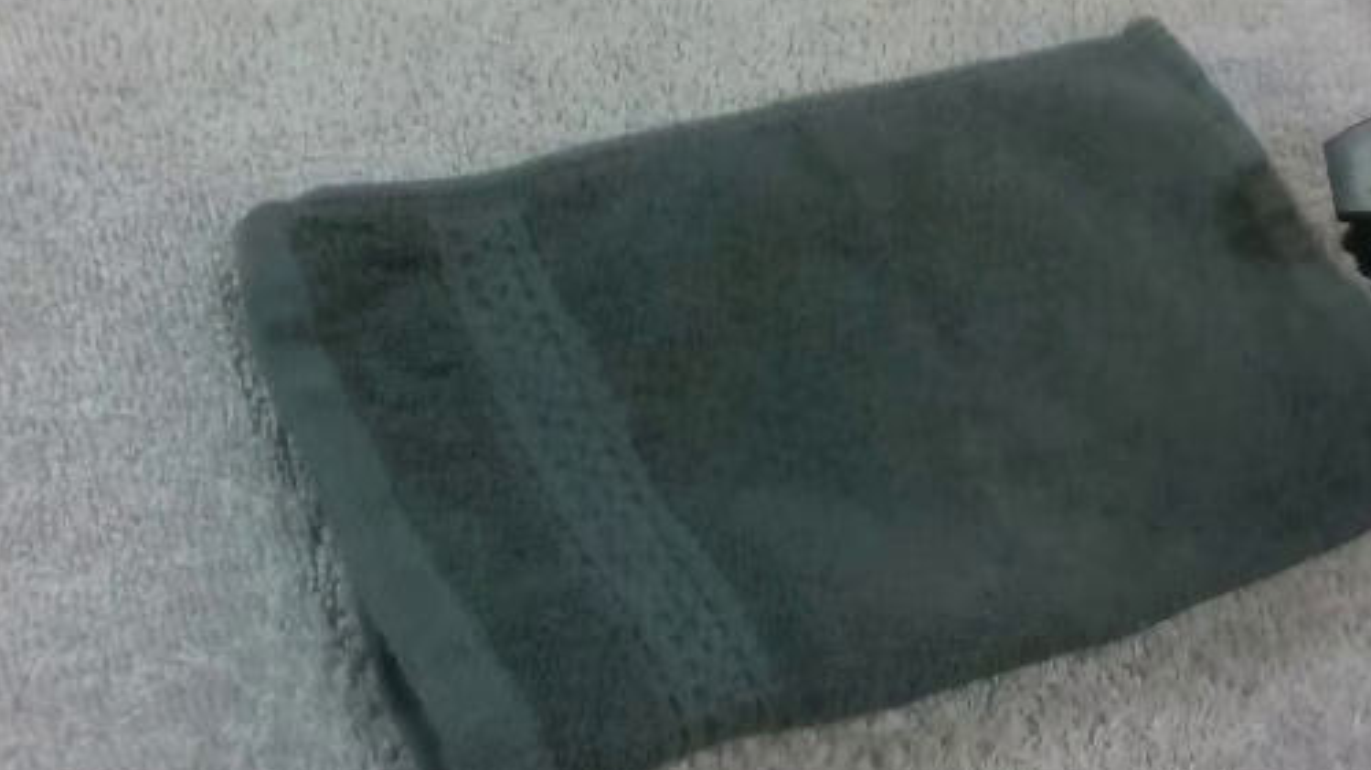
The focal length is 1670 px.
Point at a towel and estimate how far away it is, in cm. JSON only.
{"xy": [826, 406], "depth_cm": 35.1}
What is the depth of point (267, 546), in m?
0.30
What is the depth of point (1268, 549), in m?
0.38
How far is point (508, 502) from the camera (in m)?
0.32
